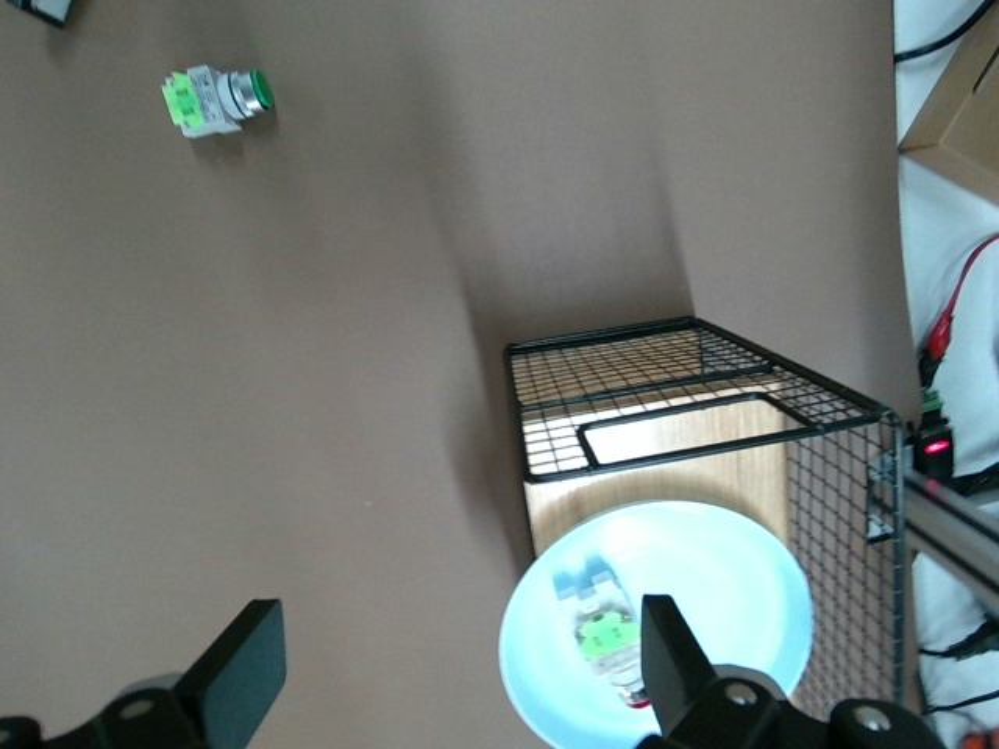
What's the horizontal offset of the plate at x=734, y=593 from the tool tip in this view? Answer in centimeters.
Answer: 15.1 centimeters to the right.
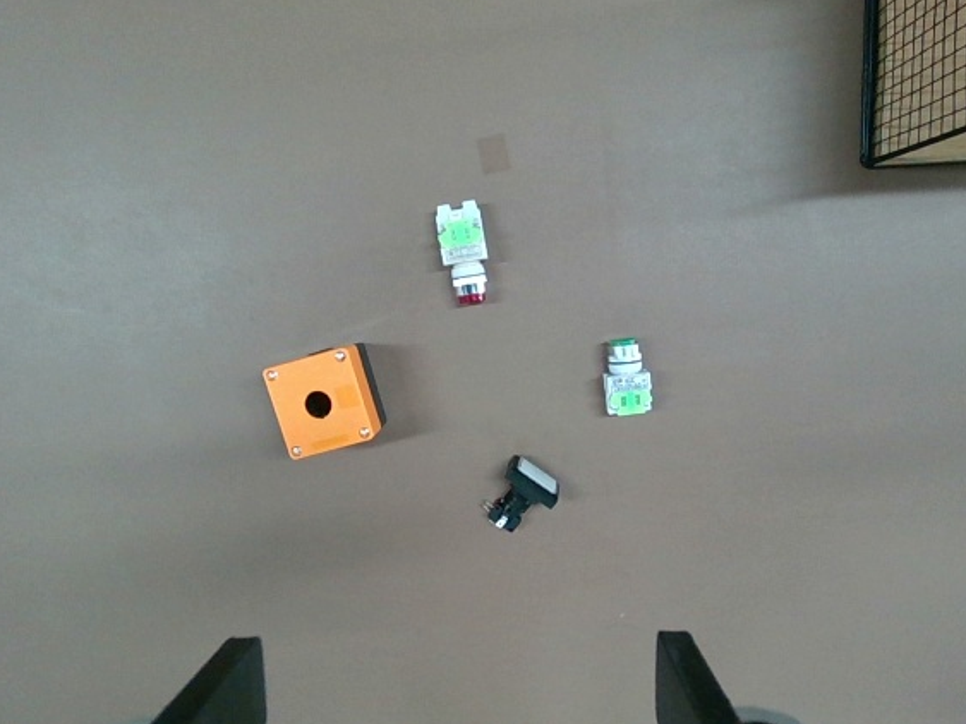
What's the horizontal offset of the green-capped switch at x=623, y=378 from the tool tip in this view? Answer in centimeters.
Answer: 10.9 centimeters to the right.
